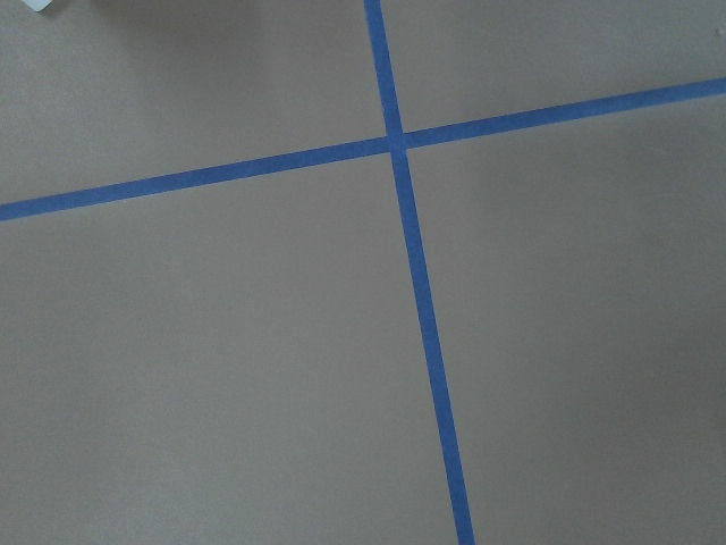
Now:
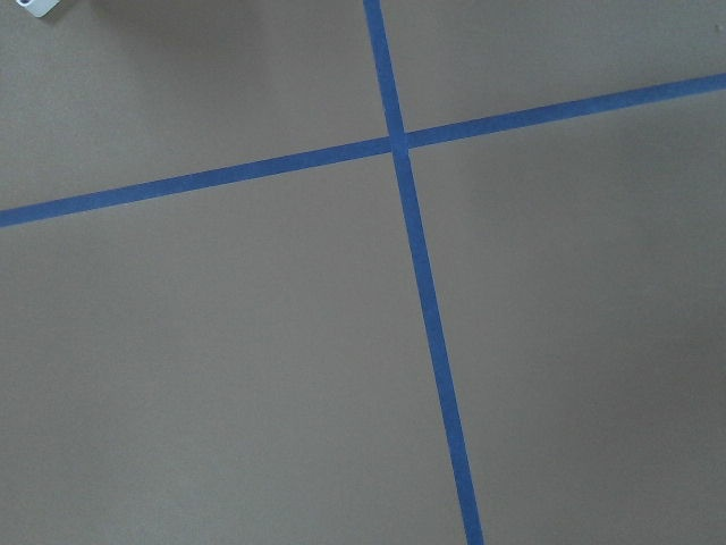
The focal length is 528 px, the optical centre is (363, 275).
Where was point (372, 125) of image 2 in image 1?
[371, 125]
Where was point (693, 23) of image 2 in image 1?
[695, 26]
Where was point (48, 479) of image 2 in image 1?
[45, 472]
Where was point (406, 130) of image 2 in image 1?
[405, 130]
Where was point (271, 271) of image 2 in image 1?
[268, 270]
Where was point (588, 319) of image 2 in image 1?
[582, 322]
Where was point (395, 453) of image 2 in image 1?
[388, 451]
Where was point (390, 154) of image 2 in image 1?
[389, 155]
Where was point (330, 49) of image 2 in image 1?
[330, 47]
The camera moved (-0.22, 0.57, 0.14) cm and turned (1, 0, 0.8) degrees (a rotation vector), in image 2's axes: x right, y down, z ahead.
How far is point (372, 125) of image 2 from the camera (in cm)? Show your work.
Match in image 1: (371, 125)
Lens distortion: small
Corrected for the turn = (371, 125) rotated by (-1, 0, -0.8) degrees = (369, 135)
Parallax in y = 135 − 125 = 10 px
Pixels from centre = 135 − 275 = -140 px
Depth = (focal length × move down − pixels from centre × move ahead) / parallax = (528 × 0.57 − (-140) × 0.14) / 10 = (300.96 − (-19.6)) / 10 = 320.56 / 10 = 32.1 cm
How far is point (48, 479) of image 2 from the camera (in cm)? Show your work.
Match in image 1: (45, 472)
Lens distortion: small
Corrected for the turn = (45, 472) rotated by (-1, 0, -0.8) degrees = (46, 487)
Parallax in y = 487 − 479 = 8 px, too small to triangulate
Depth by eye ≈ 32.3 cm
